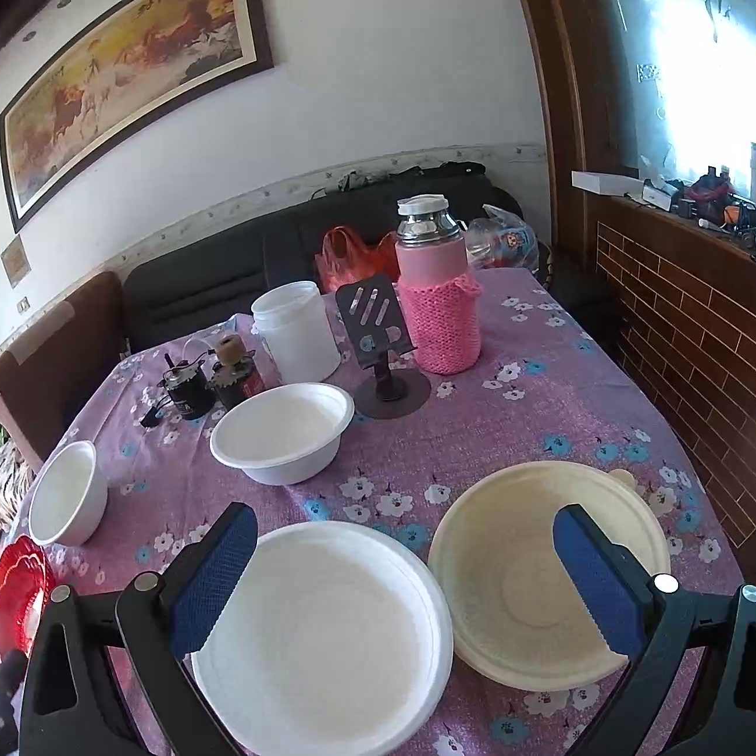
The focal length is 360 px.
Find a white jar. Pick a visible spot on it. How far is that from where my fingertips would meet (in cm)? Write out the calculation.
Where the fingertips would meet: pixel (407, 500), depth ≈ 12.9 cm
White jar: pixel (289, 316), depth ≈ 36.0 cm
Ahead = object depth - fingertip depth = 36.0 - 12.9 = 23.1 cm
Right of the fingertips ≈ -12.5 cm
Down from the fingertips ≈ -12.8 cm
Total distance = sqrt(ahead^2 + right^2 + down^2) = sqrt(23.1^2 + (-12.5)^2 + (-12.8)^2) = 29.2 cm
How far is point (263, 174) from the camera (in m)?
1.28
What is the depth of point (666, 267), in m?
0.69
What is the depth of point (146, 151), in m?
1.05
